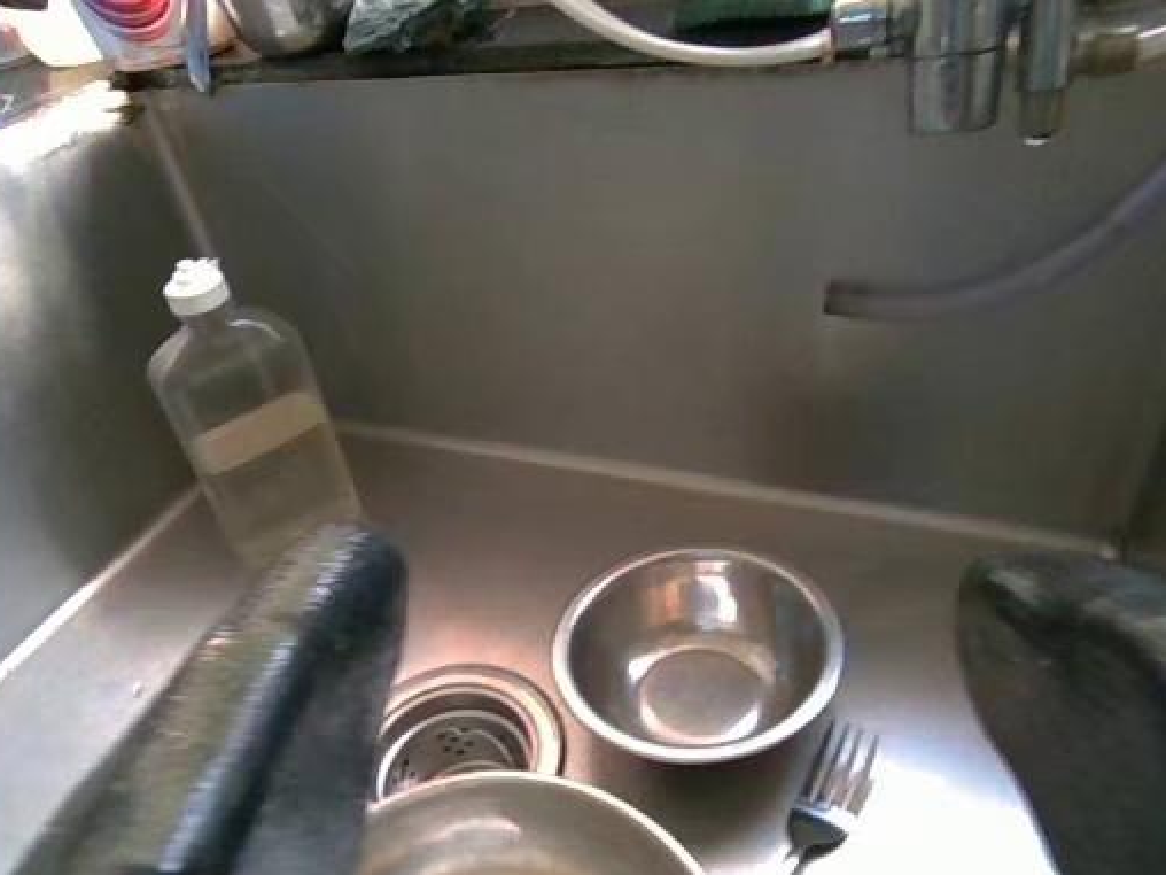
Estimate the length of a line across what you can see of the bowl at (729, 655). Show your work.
Actual size ≈ 12.3 cm
Edge pixels: (554, 655), (841, 655)
Apparent size = 841 - 554 = 287 px
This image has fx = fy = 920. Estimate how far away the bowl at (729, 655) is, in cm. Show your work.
Depth = focal length * actual size / apparent size = 920 * 12.3 / 287 = 39.4 cm
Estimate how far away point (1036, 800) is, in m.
0.09
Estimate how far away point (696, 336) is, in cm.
46.7
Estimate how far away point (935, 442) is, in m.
0.45
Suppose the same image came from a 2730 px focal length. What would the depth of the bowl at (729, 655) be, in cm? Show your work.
Depth = focal length * actual size / apparent size = 2730 * 12.3 / 287 = 117.0 cm
